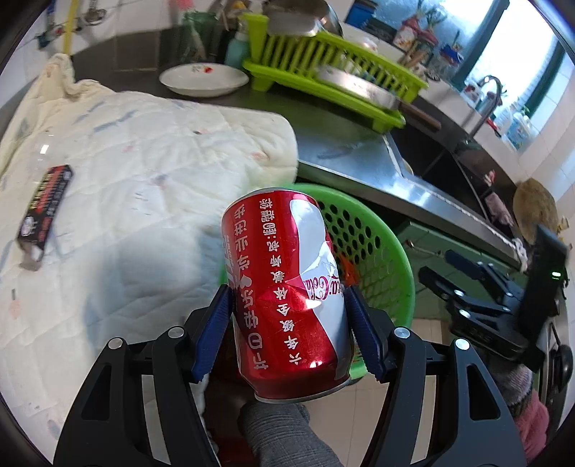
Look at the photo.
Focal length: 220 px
The camera sees the green basket @ 358,232 at a depth of 14.3in.
The vector from the red cola can @ 294,346 to the green basket @ 358,232 has a length of 12.0in.
Edge to edge, the red cola can @ 294,346 spans 2.0in.
